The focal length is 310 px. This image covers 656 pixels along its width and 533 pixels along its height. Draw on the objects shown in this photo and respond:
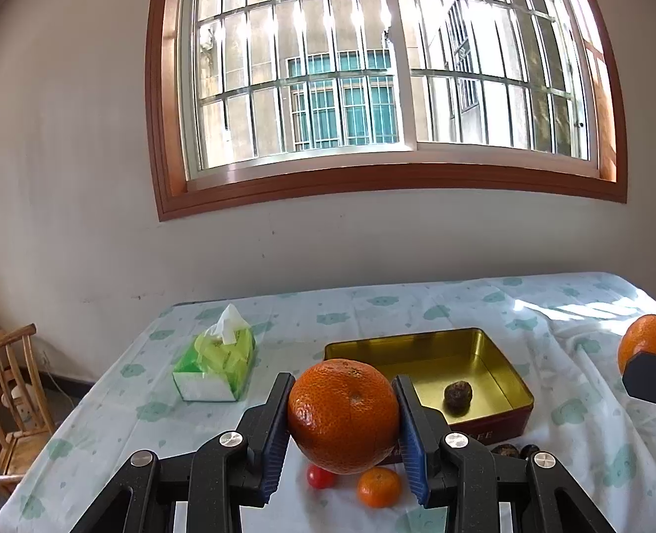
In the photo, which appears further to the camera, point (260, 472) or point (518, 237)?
point (518, 237)

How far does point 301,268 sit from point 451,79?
2.668 feet

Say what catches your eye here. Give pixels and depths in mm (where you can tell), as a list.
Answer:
- small tangerine (379, 487): 214 mm
- green tissue pack (217, 363): 385 mm
- cherry tomato (320, 477): 238 mm
- dark wrinkled fruit (457, 394): 323 mm
- wooden chair (9, 398)
- gold tin (509, 371): 312 mm

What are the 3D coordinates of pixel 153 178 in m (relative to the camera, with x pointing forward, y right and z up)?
(0.805, -0.536, 0.286)

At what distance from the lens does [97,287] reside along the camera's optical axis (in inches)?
38.19

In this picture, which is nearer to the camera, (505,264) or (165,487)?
(165,487)

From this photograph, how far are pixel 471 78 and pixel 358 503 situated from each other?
116.4cm

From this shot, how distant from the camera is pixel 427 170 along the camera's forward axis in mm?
729

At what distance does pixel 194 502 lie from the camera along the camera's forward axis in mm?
49

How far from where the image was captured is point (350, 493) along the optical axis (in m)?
0.235

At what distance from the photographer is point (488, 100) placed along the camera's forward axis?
84.1cm

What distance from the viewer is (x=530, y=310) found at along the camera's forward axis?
0.496 meters

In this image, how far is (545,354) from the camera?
376 millimetres

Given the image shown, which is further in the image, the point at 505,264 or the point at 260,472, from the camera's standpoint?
the point at 505,264

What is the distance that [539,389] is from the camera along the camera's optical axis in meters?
0.315

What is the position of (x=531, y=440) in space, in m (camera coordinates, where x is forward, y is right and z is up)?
(0.246, 0.232, -0.190)

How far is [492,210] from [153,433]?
0.896 m

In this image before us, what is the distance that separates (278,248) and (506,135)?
0.865m
